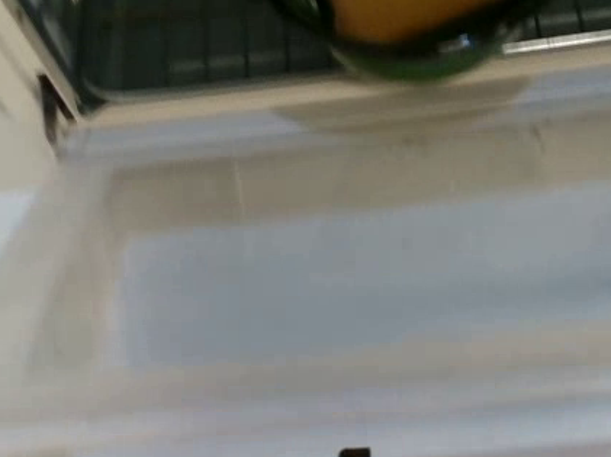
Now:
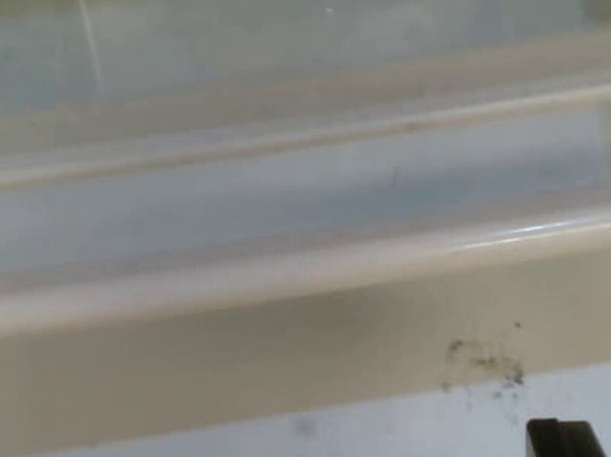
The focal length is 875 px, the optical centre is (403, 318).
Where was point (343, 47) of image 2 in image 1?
[485, 255]
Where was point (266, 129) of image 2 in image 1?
[447, 386]
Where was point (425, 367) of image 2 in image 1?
out of view
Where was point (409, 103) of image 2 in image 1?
[565, 368]
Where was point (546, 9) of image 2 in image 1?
out of view
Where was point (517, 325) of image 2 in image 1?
out of view
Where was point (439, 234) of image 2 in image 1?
out of view
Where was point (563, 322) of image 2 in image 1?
out of view
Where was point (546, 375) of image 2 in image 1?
out of view
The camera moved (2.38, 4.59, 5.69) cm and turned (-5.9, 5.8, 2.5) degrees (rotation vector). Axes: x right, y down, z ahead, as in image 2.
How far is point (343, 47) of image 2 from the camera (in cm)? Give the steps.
In image 1: (485, 255)
Lens distortion: small
Without the rotation = (485, 255) rotated by (5.9, -5.8, -2.5) degrees = (392, 162)
Disparity in y = 162 − 47 = 115 px
Pixels from centre = 162 − 318 = -156 px
Depth = (focal length × move down − pixels from centre × move ahead) / disparity = (875 × 4.59 − (-156) × 5.69) / 115 = (4016.25 − (-887.64)) / 115 = 4903.89 / 115 = 42.6 cm
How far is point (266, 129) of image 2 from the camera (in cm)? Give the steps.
In image 1: (447, 386)
Lens distortion: small
Without the rotation = (447, 386) rotated by (5.9, -5.8, -2.5) degrees = (359, 296)
Disparity in y = 296 − 129 = 167 px
Pixels from centre = 296 − 318 = -22 px
Depth = (focal length × move down − pixels from centre × move ahead) / disparity = (875 × 4.59 − (-22) × 5.69) / 167 = (4016.25 − (-125.18)) / 167 = 4141.43 / 167 = 24.8 cm
